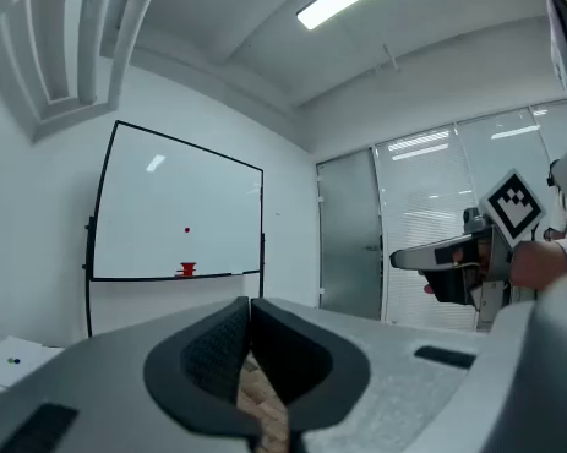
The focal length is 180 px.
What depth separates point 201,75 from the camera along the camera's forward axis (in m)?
1.513

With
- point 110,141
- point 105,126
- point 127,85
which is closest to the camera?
point 110,141

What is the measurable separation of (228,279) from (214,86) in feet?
6.963

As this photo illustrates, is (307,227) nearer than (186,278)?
No

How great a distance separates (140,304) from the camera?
3.270 ft

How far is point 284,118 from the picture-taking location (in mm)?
2748

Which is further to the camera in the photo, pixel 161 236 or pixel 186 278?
pixel 186 278

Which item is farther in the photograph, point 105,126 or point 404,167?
point 404,167

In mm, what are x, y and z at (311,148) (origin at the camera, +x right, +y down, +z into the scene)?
(521, -1349, 3082)

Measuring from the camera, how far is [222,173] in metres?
1.255

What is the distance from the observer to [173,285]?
1198 millimetres

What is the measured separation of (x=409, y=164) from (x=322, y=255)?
1722 mm

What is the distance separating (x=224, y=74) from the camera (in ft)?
5.846

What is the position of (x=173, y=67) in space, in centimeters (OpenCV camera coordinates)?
(-103.1, -157.8, 122.8)

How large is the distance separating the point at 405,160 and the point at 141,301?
122.86 inches

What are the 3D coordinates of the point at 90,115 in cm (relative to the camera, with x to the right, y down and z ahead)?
(-128.5, -74.8, 69.5)

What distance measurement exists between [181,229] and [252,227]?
1.941 feet

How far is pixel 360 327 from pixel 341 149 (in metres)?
3.056

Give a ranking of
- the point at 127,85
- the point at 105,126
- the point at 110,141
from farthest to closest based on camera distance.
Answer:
the point at 127,85, the point at 105,126, the point at 110,141

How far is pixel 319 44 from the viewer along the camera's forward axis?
1.783m

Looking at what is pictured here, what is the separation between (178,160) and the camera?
3.233 feet

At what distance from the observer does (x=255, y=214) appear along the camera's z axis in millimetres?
1495

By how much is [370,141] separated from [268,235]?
6.520 ft
